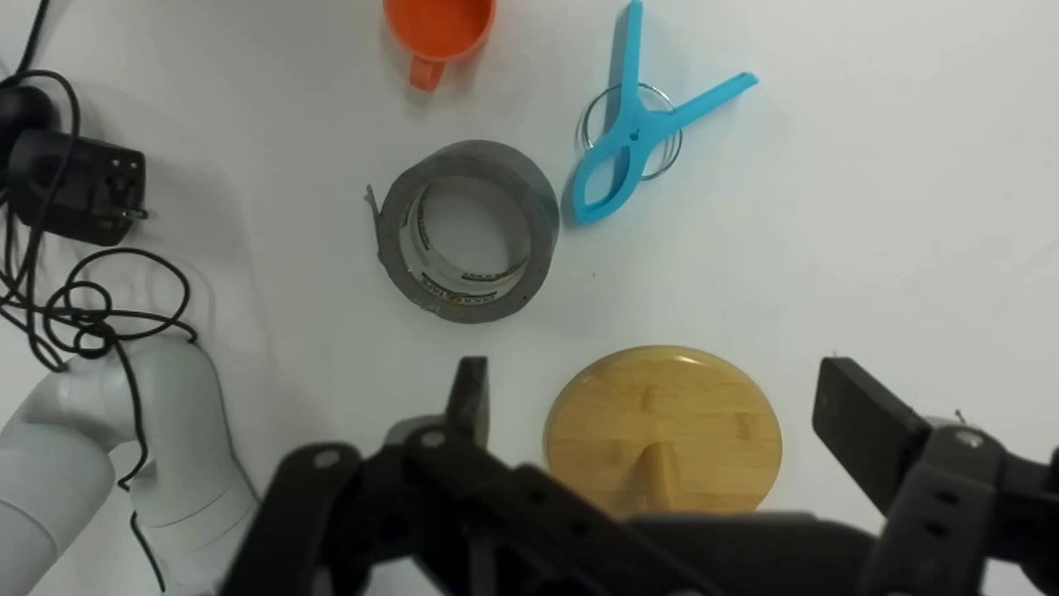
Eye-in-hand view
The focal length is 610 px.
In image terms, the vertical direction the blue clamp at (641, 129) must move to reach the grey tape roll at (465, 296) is down.
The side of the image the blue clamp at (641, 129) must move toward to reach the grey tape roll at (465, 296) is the left.
